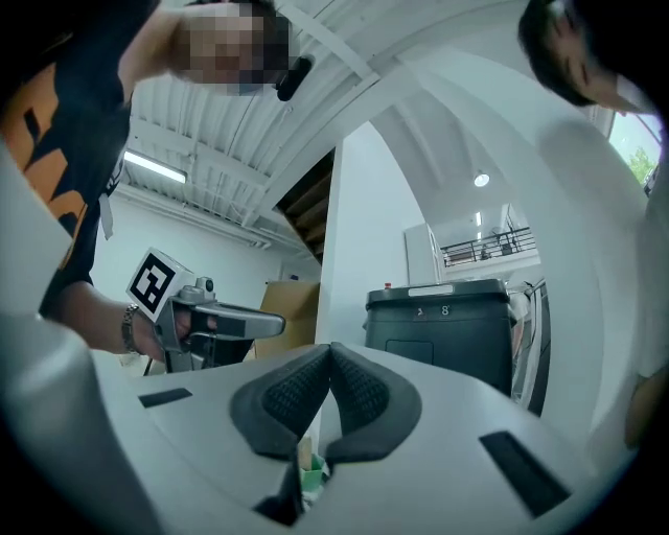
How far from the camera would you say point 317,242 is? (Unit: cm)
Estimated at 268.5 cm.
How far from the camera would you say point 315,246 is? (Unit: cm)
Estimated at 275.6 cm.
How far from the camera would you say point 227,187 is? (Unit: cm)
Estimated at 215.4 cm.
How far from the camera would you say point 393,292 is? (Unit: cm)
Estimated at 49.7 cm.
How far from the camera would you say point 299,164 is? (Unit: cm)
Estimated at 154.0 cm.
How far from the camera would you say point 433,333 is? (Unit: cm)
Estimated at 42.0 cm.
